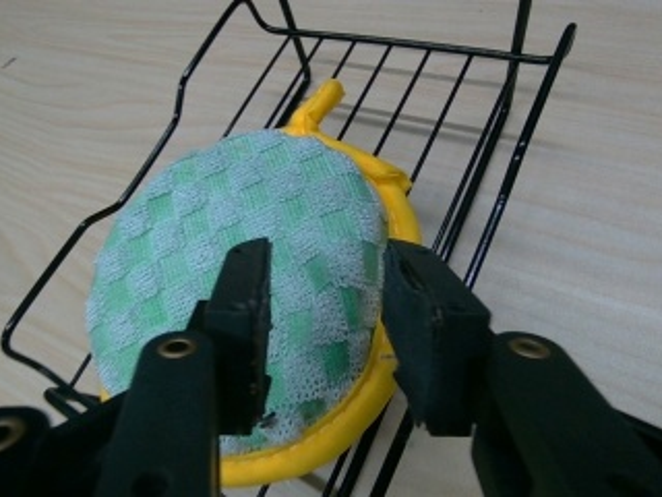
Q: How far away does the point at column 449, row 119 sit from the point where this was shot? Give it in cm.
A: 22.1cm
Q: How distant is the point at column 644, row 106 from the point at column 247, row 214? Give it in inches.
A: 6.9in
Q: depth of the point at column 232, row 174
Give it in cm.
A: 15.2cm
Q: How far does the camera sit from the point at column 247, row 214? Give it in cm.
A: 14.1cm
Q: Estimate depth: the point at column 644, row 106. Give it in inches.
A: 7.9in
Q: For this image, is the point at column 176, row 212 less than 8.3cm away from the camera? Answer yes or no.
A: no
